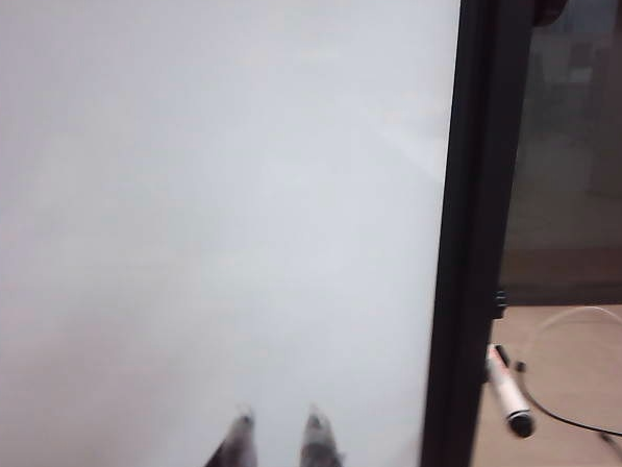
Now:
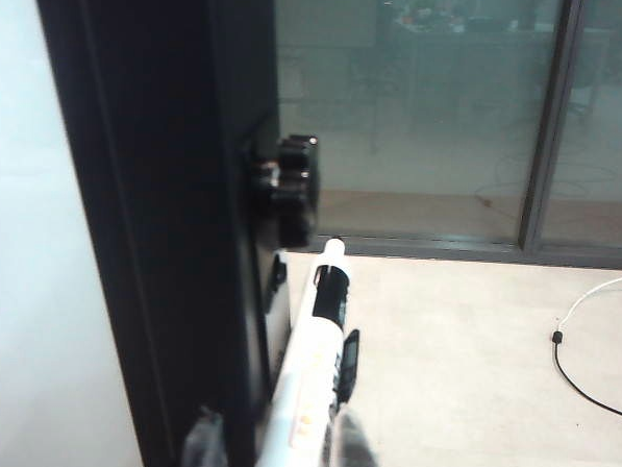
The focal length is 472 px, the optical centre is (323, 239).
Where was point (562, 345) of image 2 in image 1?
[527, 373]
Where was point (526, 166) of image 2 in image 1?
hidden
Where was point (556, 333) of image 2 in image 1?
[520, 363]
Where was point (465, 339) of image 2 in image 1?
hidden
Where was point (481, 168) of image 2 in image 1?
hidden
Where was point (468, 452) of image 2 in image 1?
out of view
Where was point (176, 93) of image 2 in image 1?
[482, 289]
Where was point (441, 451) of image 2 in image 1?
out of view
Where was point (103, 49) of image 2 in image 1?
moved
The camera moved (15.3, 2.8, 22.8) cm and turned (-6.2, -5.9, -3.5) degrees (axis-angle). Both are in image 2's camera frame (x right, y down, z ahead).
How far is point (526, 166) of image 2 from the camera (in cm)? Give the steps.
In image 1: hidden, so can't triangulate
Estimated depth: about 163.2 cm
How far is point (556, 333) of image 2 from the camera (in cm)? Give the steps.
In image 1: (520, 363)
Lens distortion: small
Corrected for the turn = (520, 363) rotated by (6.2, 5.9, 3.5) degrees = (567, 328)
Disparity in x = 567 - 556 = 11 px
Pixels from centre = 567 - 323 = 244 px
Depth = (focal length * move right - pixels from centre * move ahead) / disparity = (472 * 15.3 - 244 * 22.8) / 11 = (7221.6 - 5563.2) / 11 = 1658.4 / 11 = 150.8 cm
